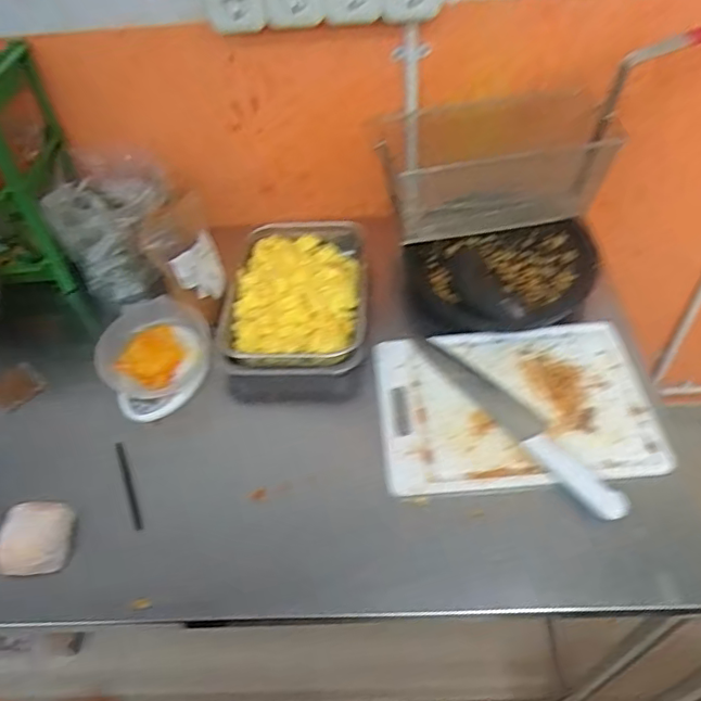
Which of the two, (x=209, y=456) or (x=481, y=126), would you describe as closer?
(x=209, y=456)

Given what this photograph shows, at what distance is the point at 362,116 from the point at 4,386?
0.681m

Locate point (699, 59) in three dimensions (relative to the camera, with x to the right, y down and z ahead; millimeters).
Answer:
(492, -411, 862)

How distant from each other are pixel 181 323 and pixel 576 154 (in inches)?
24.11

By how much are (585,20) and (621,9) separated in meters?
0.046

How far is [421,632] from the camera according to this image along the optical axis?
1292mm

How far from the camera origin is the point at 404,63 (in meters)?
0.889

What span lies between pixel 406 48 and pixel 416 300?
35.6 centimetres

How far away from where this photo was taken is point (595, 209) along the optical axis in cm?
112.8

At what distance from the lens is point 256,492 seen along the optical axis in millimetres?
761

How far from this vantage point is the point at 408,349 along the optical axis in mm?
857

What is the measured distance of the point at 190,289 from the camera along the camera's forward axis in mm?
862

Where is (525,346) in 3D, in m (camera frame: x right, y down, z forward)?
(0.242, -0.005, 0.843)

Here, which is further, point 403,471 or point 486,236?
point 486,236

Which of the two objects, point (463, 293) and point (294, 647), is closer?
point (463, 293)

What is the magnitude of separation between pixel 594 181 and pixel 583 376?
305 mm

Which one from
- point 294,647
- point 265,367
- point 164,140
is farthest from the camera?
point 294,647

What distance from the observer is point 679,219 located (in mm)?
1126

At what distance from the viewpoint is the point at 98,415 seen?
0.846 m

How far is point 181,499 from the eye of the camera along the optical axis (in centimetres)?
75.8

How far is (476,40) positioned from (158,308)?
59.2cm

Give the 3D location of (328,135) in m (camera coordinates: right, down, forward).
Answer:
(-0.036, -0.348, 0.988)

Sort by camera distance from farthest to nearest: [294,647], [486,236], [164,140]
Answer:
[294,647] → [164,140] → [486,236]
